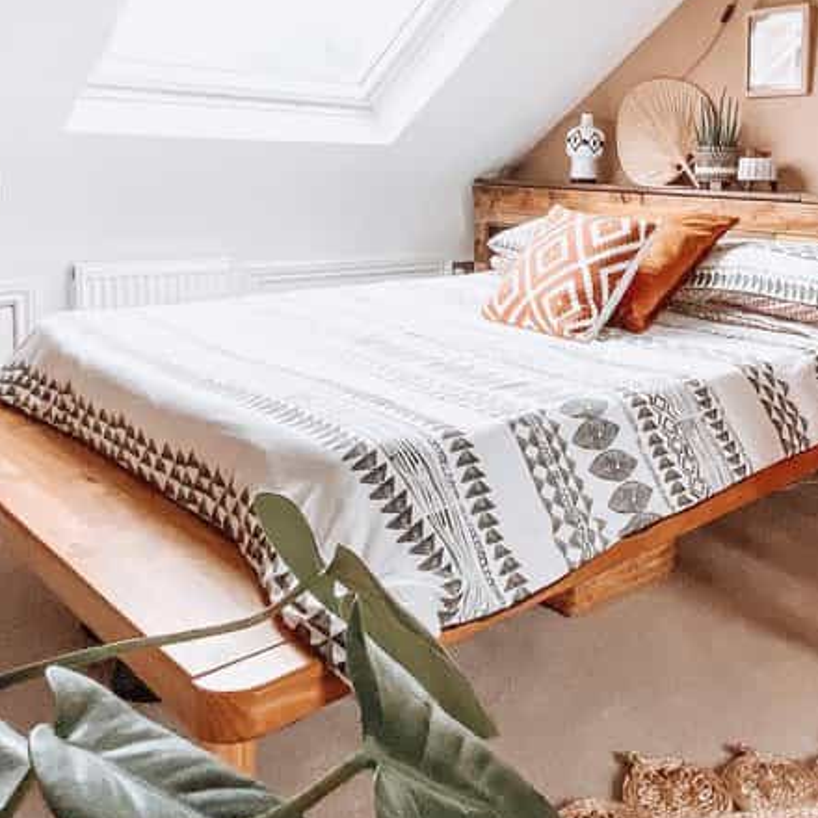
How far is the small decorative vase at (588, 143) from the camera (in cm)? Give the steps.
Edges: (586, 111), (586, 183)
Real size ≈ 30.2 cm
Size in the image = 183 − 111 = 72 px
Focal length ≈ 930 px
Depth = focal length × real size ÷ size in the image = 930 × 30.2 ÷ 72 = 390.1 cm
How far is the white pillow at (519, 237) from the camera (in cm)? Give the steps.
Edges: (494, 263), (542, 216)
Real size ≈ 23.3 cm
Size in the image = √((542 − 494)² + (263 − 216)²) = 67 px
Depth = focal length × real size ÷ size in the image = 930 × 23.3 ÷ 67 = 323.4 cm
